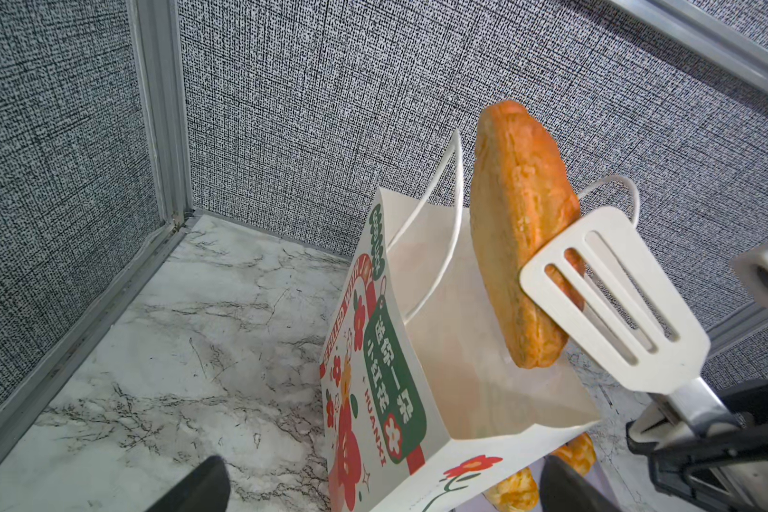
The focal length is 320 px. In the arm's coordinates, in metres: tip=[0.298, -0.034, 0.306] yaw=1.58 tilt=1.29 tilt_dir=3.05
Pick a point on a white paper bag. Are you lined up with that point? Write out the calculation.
White paper bag: pixel (404, 395)
Spot straight below the gripper: below the image
Offset right in the image ≈ 0.038 m
Offset up in the image ≈ 0.062 m
Image right, in the arm's axes = (cos(yaw), sin(yaw)) = (cos(1.58), sin(1.58)) = (-0.009, 1.000)
Image up, in the arm's axes = (-sin(yaw), cos(yaw)) = (-1.000, -0.009)
Move = offset right × image right + offset up × image up = 0.038 × (-0.009, 1.000) + 0.062 × (-1.000, -0.009) = (-0.062, 0.037) m
Target = tip + move = (0.298, -0.034) + (-0.062, 0.037) = (0.236, 0.003) m
Length of the move = √((-0.062)² + 0.037²) = 0.072 m
Lined up (within 0.02 m)? 0.072 ≥ 0.02, so no
